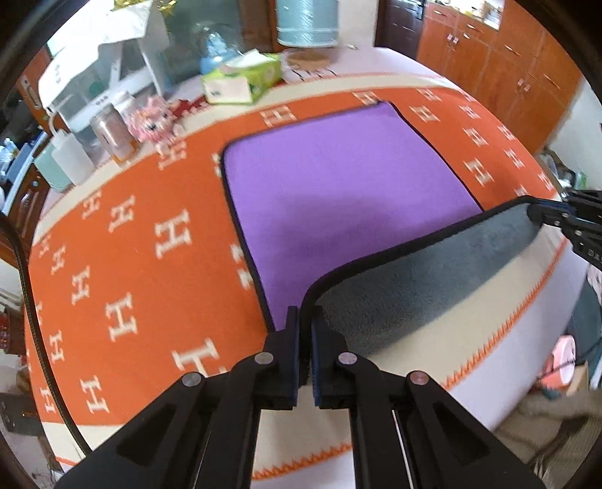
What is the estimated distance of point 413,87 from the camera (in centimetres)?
36.9

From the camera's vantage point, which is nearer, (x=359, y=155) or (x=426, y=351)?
(x=426, y=351)

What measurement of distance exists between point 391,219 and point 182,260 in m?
0.221

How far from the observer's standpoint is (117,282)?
0.210 m

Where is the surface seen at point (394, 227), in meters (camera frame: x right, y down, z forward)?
(0.096, -0.028, 0.221)

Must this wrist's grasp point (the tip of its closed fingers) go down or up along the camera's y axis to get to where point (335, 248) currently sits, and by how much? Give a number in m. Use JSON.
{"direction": "up", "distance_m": 0.041}

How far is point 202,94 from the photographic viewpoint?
1.236ft

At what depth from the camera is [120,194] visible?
10.49 inches

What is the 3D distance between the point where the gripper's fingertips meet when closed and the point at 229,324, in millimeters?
91

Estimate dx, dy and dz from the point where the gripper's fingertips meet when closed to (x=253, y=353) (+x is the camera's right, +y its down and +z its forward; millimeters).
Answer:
(-39, 48, 51)

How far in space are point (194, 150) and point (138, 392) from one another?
0.320m

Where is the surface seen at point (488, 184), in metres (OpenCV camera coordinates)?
(0.286, -0.107, 0.252)

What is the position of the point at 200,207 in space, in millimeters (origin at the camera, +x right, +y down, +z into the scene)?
(-113, -55, 245)

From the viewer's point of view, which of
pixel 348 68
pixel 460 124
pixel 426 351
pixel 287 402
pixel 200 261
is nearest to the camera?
pixel 287 402

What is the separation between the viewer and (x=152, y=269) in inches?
8.49

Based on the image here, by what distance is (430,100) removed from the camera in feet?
1.135

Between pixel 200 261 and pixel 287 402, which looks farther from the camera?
pixel 200 261

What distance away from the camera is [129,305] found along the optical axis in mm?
199

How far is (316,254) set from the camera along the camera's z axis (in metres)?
0.212

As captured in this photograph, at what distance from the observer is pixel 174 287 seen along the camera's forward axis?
0.680 ft

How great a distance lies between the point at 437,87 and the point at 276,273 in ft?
1.917

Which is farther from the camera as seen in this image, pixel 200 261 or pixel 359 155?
pixel 359 155

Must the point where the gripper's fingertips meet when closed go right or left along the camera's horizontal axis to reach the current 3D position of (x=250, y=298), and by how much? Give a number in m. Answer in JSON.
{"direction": "left", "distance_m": 0.044}

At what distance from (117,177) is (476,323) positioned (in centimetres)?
54.0

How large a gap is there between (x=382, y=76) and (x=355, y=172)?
357mm

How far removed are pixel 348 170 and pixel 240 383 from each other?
0.247 m

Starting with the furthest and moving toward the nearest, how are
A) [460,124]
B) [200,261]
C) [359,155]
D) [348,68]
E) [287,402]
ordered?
[348,68] > [460,124] > [359,155] > [200,261] > [287,402]
